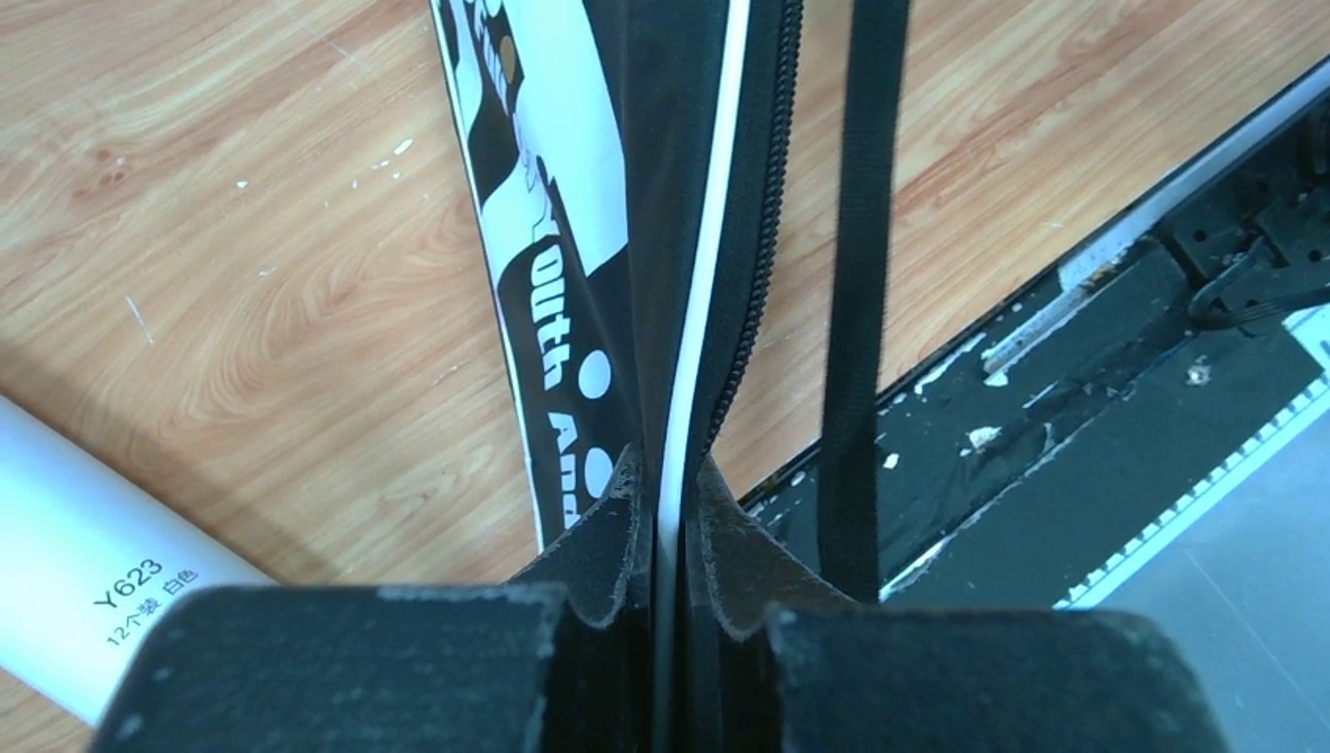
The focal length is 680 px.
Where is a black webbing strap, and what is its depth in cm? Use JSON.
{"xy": [847, 469], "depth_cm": 30.0}
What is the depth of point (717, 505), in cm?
10.7
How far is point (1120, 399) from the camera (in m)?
0.308
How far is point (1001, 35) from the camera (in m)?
0.318
